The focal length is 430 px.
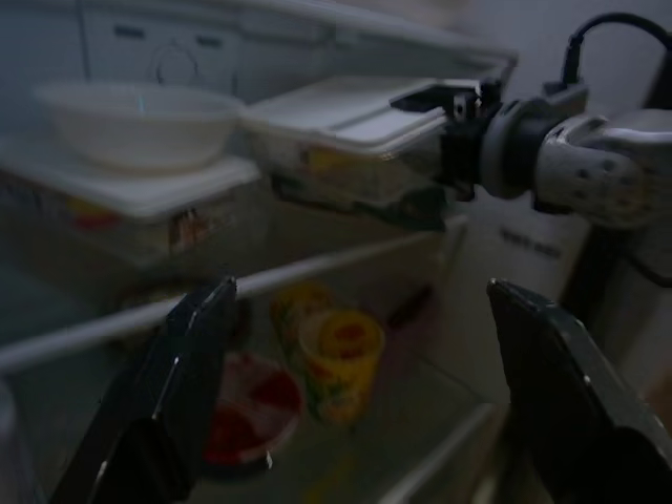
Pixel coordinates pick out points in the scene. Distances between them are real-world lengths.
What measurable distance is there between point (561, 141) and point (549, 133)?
11 millimetres

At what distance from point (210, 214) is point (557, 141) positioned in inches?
10.31

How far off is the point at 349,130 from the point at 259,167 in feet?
0.344

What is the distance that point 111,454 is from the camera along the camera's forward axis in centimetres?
6.0

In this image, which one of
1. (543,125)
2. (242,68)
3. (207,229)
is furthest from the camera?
(242,68)

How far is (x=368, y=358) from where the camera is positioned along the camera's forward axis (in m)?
0.416

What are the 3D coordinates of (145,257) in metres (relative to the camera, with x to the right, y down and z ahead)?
(-0.145, 0.006, 0.321)

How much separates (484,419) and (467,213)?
250 millimetres

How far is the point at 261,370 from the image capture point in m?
0.423

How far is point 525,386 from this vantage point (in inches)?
3.44

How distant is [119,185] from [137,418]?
0.923 feet

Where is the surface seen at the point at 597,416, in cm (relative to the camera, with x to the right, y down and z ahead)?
(4.0, 2.6, 6.6)

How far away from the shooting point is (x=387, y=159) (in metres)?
0.296

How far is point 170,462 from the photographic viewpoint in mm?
70

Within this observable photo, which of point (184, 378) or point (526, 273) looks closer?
point (184, 378)

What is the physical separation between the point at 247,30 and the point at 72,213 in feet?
1.018

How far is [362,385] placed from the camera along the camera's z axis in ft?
1.397

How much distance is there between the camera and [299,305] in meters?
0.515

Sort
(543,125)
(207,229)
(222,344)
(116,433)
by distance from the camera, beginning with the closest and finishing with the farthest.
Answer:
(116,433), (222,344), (543,125), (207,229)

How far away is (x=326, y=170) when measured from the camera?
1.109 ft

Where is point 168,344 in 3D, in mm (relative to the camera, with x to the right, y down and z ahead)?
(-30, 17, 76)

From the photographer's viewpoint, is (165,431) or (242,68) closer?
(165,431)

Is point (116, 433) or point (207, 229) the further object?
point (207, 229)
